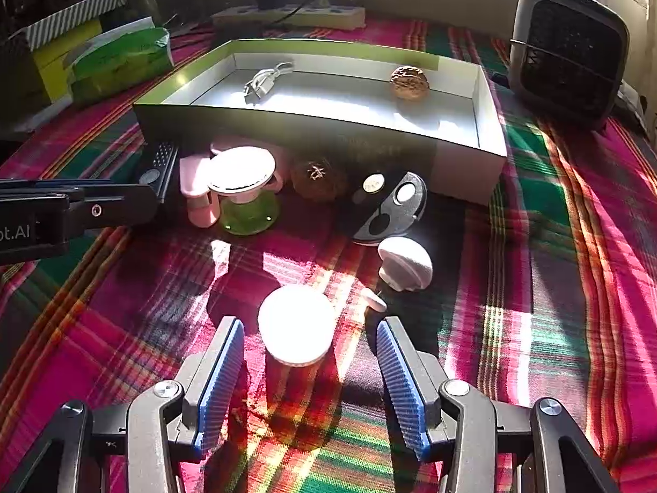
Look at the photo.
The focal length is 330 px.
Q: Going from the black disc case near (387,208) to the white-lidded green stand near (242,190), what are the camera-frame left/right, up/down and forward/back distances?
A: left by 0.064m, up by 0.007m and back by 0.005m
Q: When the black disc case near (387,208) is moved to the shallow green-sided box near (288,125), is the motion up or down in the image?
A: up
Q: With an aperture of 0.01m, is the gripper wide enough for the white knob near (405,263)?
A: no
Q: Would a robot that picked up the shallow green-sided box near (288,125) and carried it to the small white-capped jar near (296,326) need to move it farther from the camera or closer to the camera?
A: closer
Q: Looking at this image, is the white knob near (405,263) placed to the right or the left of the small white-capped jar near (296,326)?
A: right
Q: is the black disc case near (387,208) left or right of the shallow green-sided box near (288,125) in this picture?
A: right
